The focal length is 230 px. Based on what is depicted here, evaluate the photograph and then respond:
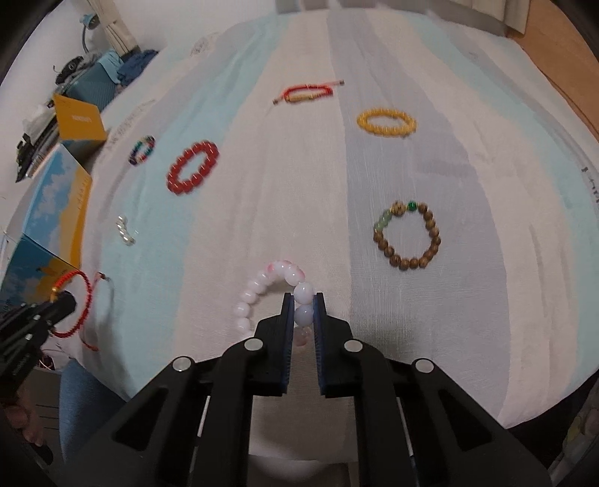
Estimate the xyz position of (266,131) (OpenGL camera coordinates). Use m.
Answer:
(-0.049, 0.139, -0.259)

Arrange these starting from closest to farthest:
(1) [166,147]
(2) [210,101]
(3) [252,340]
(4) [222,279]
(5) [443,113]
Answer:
1. (3) [252,340]
2. (4) [222,279]
3. (5) [443,113]
4. (1) [166,147]
5. (2) [210,101]

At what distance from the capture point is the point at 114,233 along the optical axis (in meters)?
0.228

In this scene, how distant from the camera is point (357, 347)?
0.076m

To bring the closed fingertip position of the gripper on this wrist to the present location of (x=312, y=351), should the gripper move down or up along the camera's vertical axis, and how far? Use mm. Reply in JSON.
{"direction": "down", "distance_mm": 40}

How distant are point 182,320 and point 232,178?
151 millimetres

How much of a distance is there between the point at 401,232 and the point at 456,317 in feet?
0.275

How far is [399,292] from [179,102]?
0.524 meters

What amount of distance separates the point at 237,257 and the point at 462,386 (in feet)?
0.706

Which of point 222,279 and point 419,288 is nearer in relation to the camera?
point 419,288

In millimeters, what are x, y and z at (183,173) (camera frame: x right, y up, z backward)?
(-151, 88, -247)

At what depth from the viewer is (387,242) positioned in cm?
17.5

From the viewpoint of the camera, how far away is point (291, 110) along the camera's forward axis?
27.4 centimetres

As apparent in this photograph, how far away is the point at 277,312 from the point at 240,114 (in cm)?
28.4

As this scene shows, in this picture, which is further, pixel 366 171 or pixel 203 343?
pixel 366 171

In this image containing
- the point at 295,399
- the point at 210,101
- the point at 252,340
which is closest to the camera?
the point at 252,340

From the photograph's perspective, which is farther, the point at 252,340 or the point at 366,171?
the point at 366,171

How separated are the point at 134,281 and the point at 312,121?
278 millimetres

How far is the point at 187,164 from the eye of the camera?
0.254m

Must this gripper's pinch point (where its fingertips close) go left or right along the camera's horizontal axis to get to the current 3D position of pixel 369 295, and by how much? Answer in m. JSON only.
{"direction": "right", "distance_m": 0.047}

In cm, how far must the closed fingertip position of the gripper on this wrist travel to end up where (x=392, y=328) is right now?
7.0

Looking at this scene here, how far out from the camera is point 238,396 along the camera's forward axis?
0.052 meters

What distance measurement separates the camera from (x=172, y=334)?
168 millimetres

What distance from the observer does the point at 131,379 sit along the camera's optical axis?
0.153 metres

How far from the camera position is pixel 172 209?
22.6cm

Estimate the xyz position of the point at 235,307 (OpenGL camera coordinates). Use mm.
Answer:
(-55, -50, -172)

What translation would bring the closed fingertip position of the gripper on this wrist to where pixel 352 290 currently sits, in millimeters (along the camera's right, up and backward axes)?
(34, 2, -38)
